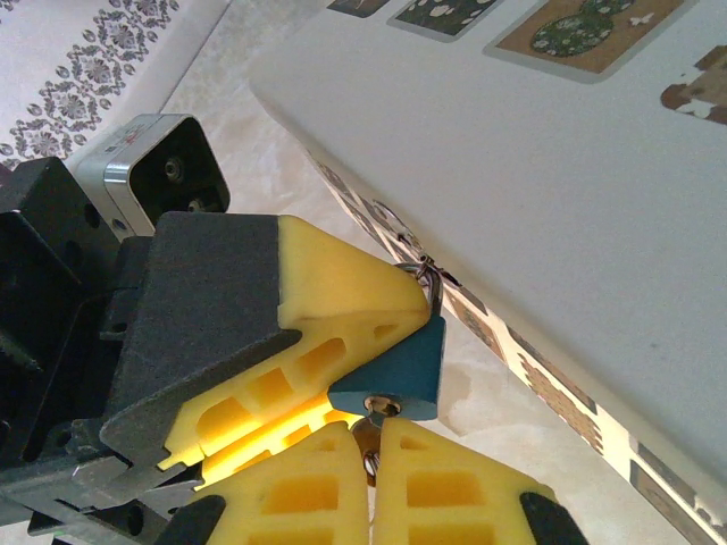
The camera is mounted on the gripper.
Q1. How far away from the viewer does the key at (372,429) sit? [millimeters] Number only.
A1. 87

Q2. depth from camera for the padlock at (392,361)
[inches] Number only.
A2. 3.9

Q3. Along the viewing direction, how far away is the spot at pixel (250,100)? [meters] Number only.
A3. 0.439

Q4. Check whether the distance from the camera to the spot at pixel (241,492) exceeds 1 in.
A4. yes

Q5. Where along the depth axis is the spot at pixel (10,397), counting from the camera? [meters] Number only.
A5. 0.086

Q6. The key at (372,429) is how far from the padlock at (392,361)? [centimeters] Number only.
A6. 1.7

